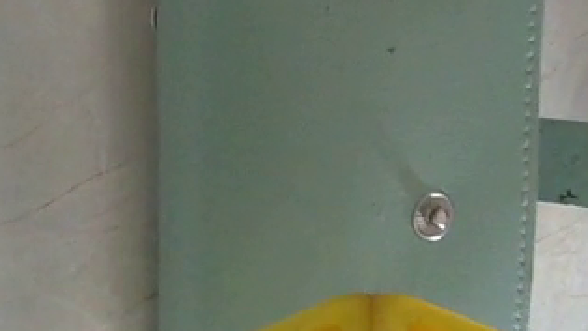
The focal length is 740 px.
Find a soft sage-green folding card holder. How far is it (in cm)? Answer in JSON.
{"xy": [350, 66], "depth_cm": 12.5}
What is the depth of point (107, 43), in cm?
12.0
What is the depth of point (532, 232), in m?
0.144
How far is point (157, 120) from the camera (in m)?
0.127
